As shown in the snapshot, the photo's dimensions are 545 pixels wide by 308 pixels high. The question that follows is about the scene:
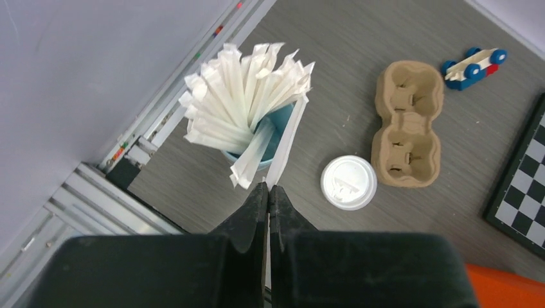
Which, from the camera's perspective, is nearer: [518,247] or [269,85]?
[269,85]

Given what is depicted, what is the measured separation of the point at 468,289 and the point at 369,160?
0.52 metres

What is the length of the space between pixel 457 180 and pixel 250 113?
18.03 inches

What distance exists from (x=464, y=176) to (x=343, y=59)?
1.076 ft

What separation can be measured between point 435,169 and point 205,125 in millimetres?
379

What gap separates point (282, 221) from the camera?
0.298 ft

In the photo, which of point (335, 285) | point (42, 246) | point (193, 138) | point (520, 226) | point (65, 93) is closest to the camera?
point (335, 285)

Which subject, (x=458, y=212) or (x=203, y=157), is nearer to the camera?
(x=203, y=157)

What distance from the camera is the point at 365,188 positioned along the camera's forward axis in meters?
0.48

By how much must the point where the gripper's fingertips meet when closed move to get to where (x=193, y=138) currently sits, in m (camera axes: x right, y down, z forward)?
(-0.075, -0.034, 0.122)

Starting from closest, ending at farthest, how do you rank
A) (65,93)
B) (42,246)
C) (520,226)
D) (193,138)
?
1. (193,138)
2. (65,93)
3. (42,246)
4. (520,226)

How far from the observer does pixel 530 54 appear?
1.907ft

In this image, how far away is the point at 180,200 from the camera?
47.8cm

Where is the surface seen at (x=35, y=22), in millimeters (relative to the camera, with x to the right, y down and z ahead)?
(-215, -121, 249)

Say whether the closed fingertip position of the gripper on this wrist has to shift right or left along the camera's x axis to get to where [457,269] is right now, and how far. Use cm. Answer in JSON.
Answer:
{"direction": "right", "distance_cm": 2.4}

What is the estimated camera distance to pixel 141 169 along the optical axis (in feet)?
1.56

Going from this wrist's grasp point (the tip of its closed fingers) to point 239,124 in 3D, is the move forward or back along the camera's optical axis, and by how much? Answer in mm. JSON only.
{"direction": "forward", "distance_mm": 152}

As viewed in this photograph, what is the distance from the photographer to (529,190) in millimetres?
528

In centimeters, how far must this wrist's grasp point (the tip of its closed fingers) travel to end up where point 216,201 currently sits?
35.3

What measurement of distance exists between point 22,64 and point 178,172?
259 mm

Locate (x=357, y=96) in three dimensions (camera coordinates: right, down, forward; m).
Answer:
(0.162, -0.114, 0.531)

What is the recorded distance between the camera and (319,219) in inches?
19.64

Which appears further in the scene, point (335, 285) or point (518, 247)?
point (518, 247)

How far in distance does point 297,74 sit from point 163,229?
0.35 m

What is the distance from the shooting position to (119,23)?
0.34m

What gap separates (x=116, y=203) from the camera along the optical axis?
46.5 centimetres

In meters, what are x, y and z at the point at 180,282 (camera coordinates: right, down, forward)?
(-0.010, 0.014, 0.031)
